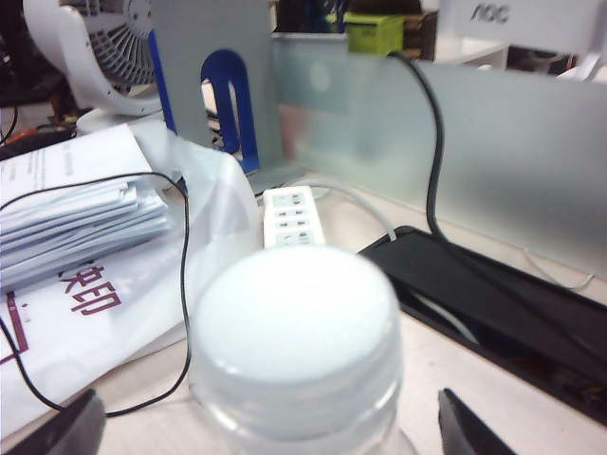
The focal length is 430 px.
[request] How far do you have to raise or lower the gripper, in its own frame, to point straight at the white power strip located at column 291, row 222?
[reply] down by 13.3cm
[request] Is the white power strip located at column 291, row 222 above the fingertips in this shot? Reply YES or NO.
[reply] YES
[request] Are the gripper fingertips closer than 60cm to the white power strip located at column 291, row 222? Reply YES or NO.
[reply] YES
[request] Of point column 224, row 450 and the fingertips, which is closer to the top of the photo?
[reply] the fingertips
